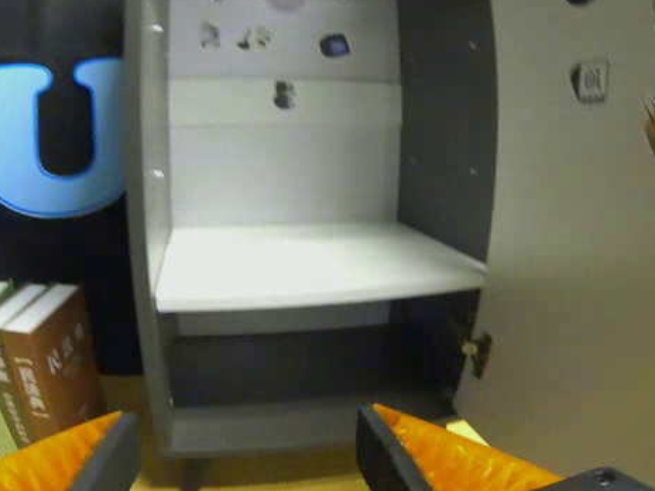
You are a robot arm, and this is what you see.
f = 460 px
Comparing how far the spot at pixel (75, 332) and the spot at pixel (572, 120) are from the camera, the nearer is the spot at pixel (572, 120).
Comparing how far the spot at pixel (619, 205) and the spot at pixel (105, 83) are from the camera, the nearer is the spot at pixel (619, 205).
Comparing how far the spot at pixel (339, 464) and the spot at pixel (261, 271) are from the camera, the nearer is the spot at pixel (261, 271).
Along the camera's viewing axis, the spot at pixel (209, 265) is 18.3 in out.
